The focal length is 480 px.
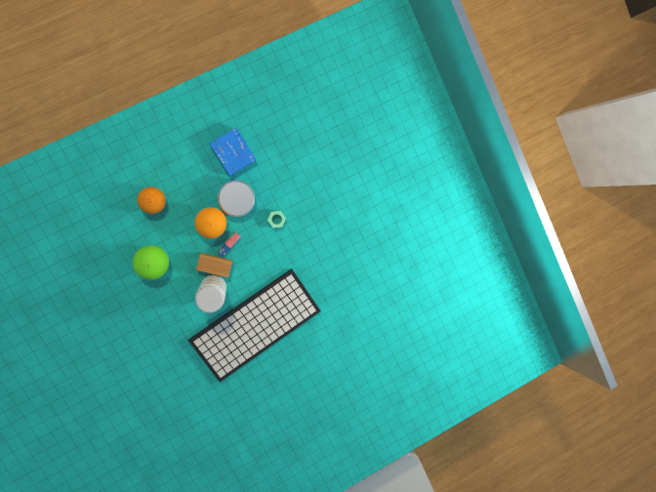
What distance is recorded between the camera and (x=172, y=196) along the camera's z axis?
112.9cm

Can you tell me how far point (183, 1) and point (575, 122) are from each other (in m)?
1.582

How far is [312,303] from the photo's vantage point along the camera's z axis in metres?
1.198

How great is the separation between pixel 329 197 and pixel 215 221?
0.938 ft

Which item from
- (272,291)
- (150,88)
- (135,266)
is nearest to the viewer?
(135,266)

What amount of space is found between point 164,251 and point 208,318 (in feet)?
0.641

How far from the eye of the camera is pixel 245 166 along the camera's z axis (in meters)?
1.146

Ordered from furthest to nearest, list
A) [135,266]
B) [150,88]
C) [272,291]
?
[150,88]
[272,291]
[135,266]

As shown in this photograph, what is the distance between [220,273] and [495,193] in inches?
28.40

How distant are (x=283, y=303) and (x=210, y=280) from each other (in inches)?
7.80

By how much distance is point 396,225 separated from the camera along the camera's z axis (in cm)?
123.2

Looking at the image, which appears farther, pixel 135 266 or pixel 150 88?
pixel 150 88

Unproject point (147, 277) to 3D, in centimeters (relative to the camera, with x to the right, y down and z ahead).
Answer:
(-40.3, 7.1, 108.0)

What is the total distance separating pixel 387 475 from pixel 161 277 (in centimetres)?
98.4

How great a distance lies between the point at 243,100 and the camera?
1.137 metres

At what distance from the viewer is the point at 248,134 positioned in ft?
3.760

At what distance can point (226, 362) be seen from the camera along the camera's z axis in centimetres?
117.1

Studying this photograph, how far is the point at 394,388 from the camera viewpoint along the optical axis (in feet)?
4.179

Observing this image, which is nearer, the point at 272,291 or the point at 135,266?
the point at 135,266

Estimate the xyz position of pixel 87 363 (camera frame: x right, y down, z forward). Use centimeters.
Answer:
(-56.3, 27.5, 113.1)

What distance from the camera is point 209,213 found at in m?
1.089

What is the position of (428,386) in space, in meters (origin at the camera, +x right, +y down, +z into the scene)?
(0.267, 0.374, 1.290)
